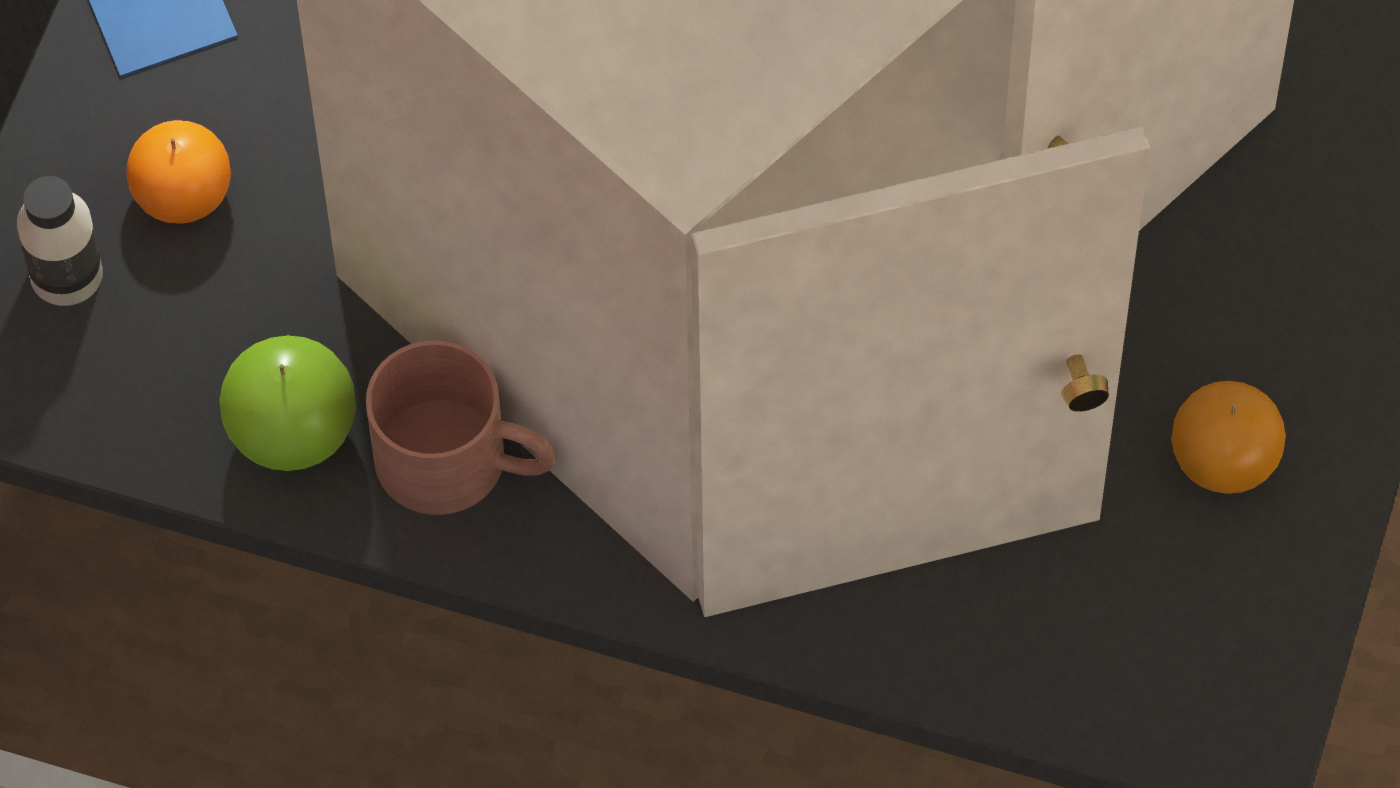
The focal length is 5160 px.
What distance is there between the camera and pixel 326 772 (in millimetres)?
3748

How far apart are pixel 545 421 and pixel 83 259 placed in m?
0.314

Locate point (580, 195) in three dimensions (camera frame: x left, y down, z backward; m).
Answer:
(0.065, -0.108, -2.806)

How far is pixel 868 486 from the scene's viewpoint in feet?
9.907

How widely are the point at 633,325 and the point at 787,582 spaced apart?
28.7 centimetres

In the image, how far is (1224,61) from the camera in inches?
123.80

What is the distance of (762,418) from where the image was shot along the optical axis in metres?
2.907

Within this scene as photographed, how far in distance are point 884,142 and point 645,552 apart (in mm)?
306

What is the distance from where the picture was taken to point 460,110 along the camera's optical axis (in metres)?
2.861

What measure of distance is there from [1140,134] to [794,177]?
30.6 cm

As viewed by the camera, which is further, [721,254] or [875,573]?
[875,573]

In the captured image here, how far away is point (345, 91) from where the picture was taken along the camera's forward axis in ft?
9.800

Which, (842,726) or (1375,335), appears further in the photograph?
(842,726)

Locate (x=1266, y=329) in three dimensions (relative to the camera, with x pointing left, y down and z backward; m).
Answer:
(-0.353, -0.040, -3.210)

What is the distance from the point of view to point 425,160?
9.715 feet

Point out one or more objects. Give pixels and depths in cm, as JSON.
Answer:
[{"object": "bottle", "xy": [58, 242], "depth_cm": 316.2}]

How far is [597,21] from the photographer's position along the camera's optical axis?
9.149ft

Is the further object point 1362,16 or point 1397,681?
point 1397,681
